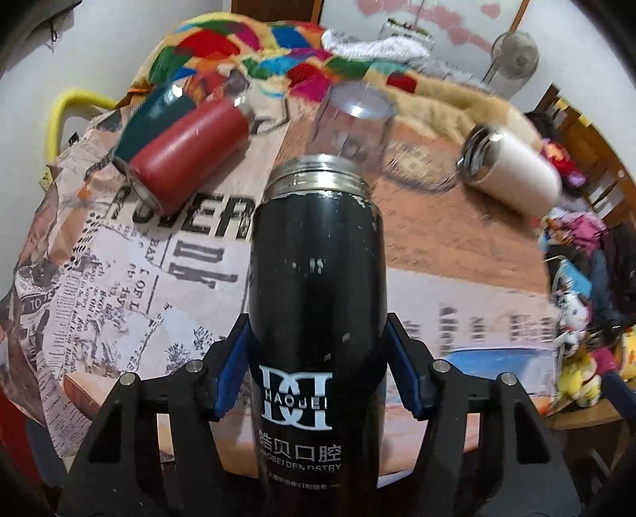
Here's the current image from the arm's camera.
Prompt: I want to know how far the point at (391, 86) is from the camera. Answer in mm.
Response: It's 529mm away.

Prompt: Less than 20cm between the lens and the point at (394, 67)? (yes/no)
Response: No.

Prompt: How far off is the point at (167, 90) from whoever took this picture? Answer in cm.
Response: 16.1cm, roughly.

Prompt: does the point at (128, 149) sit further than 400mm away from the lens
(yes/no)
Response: No.

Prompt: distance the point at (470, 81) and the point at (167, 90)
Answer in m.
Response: Roughly 0.798m.

